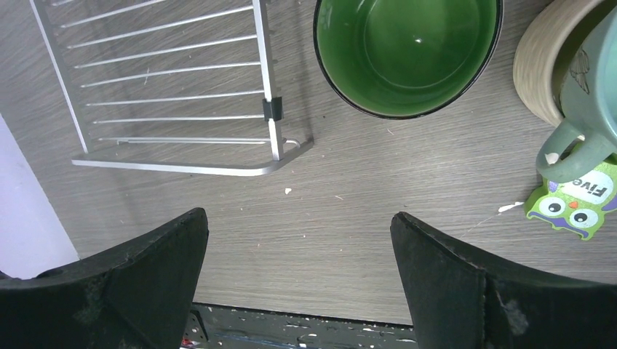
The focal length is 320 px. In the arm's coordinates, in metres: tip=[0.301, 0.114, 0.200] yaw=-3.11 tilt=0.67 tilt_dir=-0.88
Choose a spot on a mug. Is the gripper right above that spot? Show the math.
Mug: at (588, 97)
Spot straight below the gripper: (384, 135)
Offset right in the image ~ 0.112 m
Offset up in the image ~ 0.054 m
Image right, in the arm's axes = (cos(yaw), sin(yaw)) = (cos(-3.11), sin(-3.11)) = (-1.000, -0.032)
Image up, in the arm's axes = (-sin(yaw), cos(yaw)) = (0.032, -1.000)
Move = offset right * image right + offset up * image up = 0.112 * (-1.000, -0.032) + 0.054 * (0.032, -1.000) = (-0.110, -0.058) m
Goal = tip + move = (0.301, 0.114) + (-0.110, -0.058) = (0.191, 0.056) m
Distance to move = sqrt((-0.110)**2 + (-0.058)**2) = 0.124 m
Lined up (within 0.02 m)? 0.124 >= 0.02, so no
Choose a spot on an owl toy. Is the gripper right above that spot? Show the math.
Owl toy: at (572, 203)
Spot straight below the gripper: (384, 135)
Offset right in the image ~ 0.157 m
Offset up in the image ~ -0.037 m
Image right, in the arm's axes = (cos(yaw), sin(yaw)) = (cos(-3.11), sin(-3.11)) = (-1.000, -0.032)
Image up, in the arm's axes = (-sin(yaw), cos(yaw)) = (0.032, -1.000)
Move = offset right * image right + offset up * image up = 0.157 * (-1.000, -0.032) + (-0.037) * (0.032, -1.000) = (-0.158, 0.032) m
Goal = tip + move = (0.301, 0.114) + (-0.158, 0.032) = (0.143, 0.146) m
Distance to move = sqrt((-0.158)**2 + 0.032**2) = 0.161 m
Lined up (within 0.02 m)? 0.161 >= 0.02, so no
